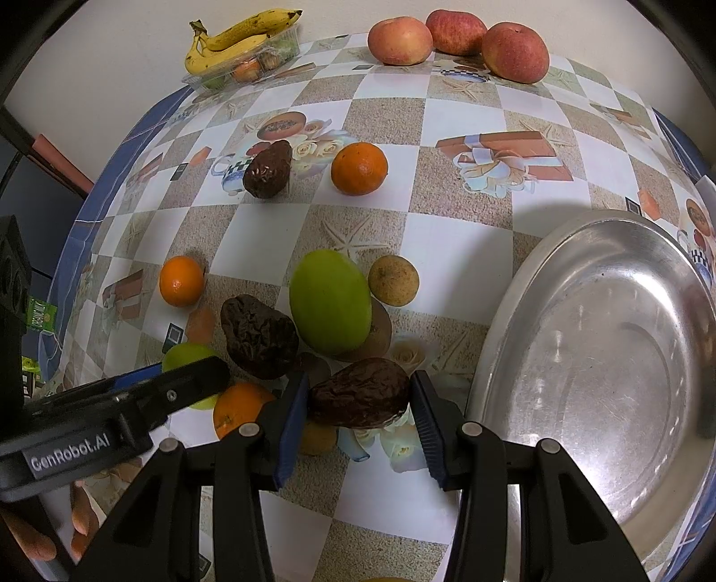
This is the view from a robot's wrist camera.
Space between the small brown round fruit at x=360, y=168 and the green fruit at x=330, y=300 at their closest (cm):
5
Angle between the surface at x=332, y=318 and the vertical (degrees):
63
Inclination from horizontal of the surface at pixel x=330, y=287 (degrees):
15
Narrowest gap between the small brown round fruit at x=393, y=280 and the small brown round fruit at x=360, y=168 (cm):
5
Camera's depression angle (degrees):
68
